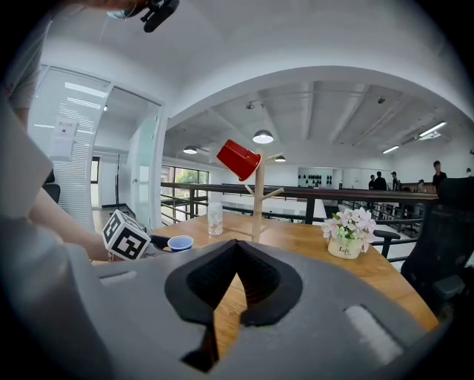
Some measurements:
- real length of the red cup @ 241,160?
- It's 7.7 cm long.
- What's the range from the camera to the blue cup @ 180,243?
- Its depth is about 29.5 cm.
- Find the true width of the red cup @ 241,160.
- 5.1 cm wide.
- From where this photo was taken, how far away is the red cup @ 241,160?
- 21.1 cm.
